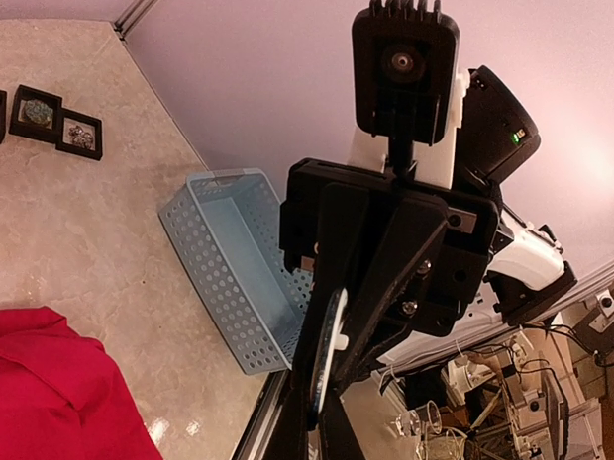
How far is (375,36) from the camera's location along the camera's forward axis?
0.100 metres

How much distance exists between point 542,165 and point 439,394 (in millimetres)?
662

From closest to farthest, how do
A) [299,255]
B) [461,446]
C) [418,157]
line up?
[418,157], [299,255], [461,446]

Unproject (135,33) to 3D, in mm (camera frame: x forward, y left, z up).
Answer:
(615, 379, 434)

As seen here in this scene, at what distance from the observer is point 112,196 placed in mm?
410

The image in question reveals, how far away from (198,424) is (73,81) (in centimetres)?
51.7

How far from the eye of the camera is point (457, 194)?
0.146 metres

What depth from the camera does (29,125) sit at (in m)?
0.310

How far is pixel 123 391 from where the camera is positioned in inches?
10.67

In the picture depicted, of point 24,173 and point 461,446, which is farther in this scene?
point 461,446

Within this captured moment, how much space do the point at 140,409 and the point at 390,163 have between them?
13.65 inches

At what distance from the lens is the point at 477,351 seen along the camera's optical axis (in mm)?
705

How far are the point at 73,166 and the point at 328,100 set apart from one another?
43.0cm

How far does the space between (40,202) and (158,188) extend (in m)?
0.200

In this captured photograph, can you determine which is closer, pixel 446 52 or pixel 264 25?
pixel 446 52

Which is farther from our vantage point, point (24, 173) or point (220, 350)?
point (220, 350)

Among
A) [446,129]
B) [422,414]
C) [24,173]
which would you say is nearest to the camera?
[446,129]

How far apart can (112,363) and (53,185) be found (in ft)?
0.758

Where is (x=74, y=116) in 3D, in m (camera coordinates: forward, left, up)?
(0.391, 0.324, 0.158)

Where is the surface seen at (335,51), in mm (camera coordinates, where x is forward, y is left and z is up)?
(553, -50, 312)

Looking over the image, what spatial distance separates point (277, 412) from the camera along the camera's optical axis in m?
0.468

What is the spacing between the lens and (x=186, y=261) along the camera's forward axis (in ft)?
1.505

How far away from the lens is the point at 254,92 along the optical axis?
61.6 cm
